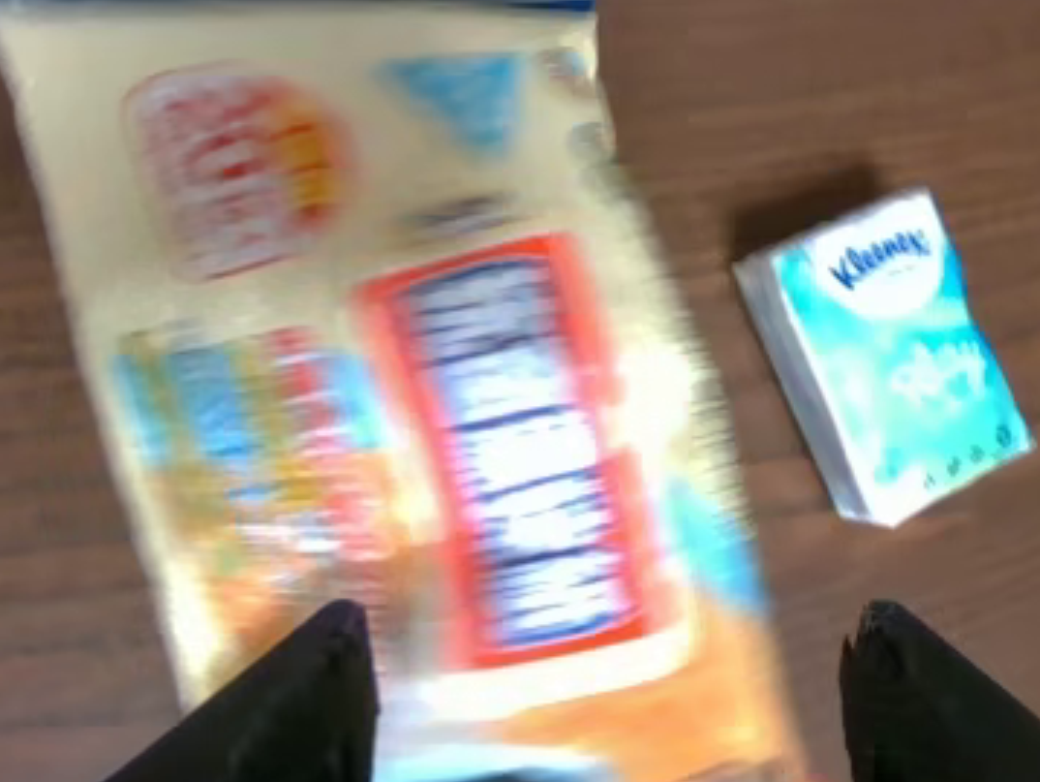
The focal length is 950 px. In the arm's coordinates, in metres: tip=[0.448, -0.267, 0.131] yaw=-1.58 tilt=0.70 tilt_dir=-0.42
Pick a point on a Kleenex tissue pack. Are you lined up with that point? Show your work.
Kleenex tissue pack: pixel (896, 388)
Going straight down, the gripper lands at: (414, 561)
Offset right in the picture ≈ 0.110 m
Offset up in the picture ≈ 0.042 m
Picture right, in the arm's axes = (cos(yaw), sin(yaw)) = (cos(-1.58), sin(-1.58)) = (-0.009, -1.000)
Picture up, in the arm's axes = (-sin(yaw), cos(yaw)) = (1.000, -0.009)
Move = offset right × picture right + offset up × picture up = 0.110 × (-0.009, -1.000) + 0.042 × (1.000, -0.009) = (0.041, -0.110) m
Goal = tip + move = (0.448, -0.267) + (0.041, -0.110) = (0.489, -0.377) m
Length of the move = √(0.041² + (-0.110)²) = 0.117 m
Lined up (within 0.02 m)? 0.117 ≥ 0.02, so no
